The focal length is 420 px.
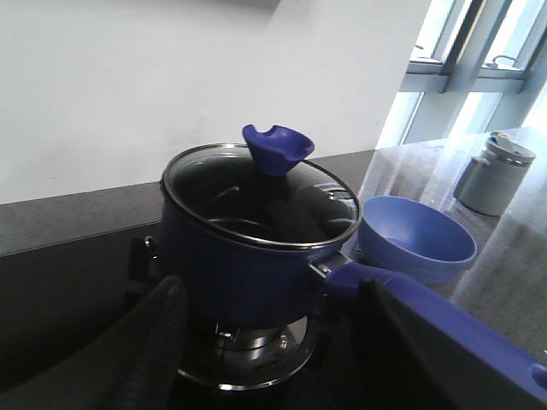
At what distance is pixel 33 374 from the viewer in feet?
1.064

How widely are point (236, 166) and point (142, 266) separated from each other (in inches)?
5.44

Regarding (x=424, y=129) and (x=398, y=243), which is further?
(x=424, y=129)

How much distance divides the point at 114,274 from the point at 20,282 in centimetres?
8.1

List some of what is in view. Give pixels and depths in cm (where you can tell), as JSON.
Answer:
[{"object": "navy cupped knob", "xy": [279, 147], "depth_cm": 34.6}, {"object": "glass lid", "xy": [256, 201]}, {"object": "steel canister", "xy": [490, 170], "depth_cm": 74.1}, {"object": "long navy handle", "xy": [444, 319], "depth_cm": 22.4}]

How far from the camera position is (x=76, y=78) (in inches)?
18.63

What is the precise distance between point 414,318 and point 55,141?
49.9 centimetres

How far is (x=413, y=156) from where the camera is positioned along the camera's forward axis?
3.165 feet

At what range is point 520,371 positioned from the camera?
190 millimetres

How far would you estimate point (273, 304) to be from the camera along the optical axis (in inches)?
12.28

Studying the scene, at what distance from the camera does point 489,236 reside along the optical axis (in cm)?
70.6

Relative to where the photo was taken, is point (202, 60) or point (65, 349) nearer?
point (65, 349)

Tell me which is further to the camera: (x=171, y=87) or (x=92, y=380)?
(x=171, y=87)

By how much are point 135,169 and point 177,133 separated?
76mm

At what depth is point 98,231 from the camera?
486 mm

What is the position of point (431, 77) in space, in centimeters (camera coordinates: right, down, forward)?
(61.2, -43.1, 165.3)

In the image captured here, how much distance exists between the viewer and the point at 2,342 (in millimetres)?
341

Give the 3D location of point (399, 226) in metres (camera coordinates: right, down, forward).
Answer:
(0.175, 0.054, 0.590)
